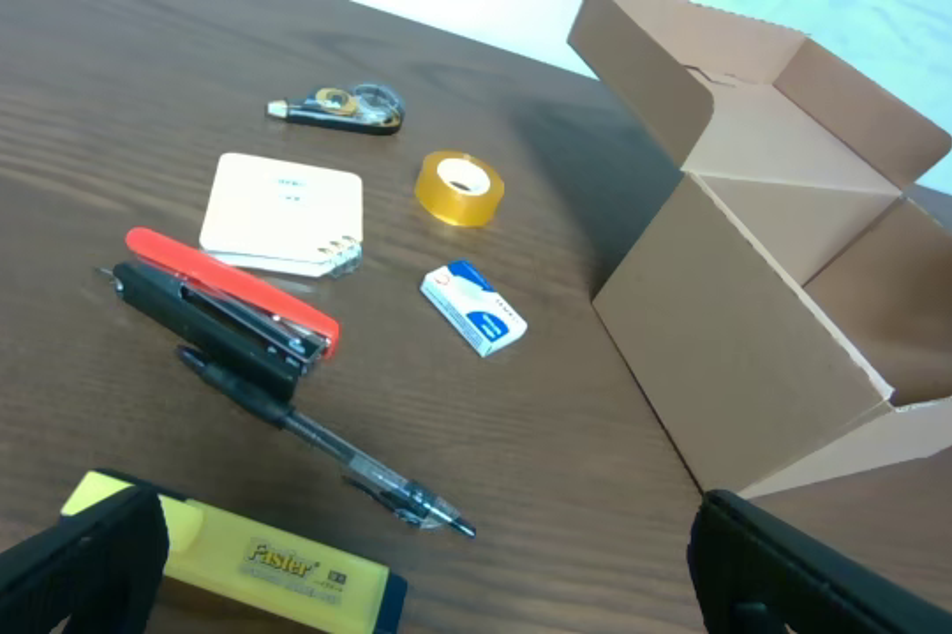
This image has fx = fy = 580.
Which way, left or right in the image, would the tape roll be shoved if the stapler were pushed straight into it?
right
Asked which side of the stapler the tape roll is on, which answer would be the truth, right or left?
right
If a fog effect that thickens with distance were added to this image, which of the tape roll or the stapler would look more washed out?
the tape roll
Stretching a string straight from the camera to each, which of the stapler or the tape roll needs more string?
the tape roll
